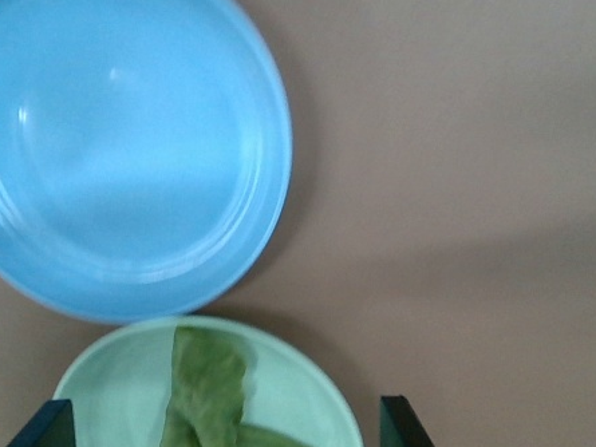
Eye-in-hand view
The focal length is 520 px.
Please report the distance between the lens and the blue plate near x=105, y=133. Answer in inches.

Estimated at 11.0 inches.

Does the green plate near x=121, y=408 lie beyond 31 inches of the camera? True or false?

False

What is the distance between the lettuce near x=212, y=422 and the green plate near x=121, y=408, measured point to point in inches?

About 2.7 inches, straight-line.

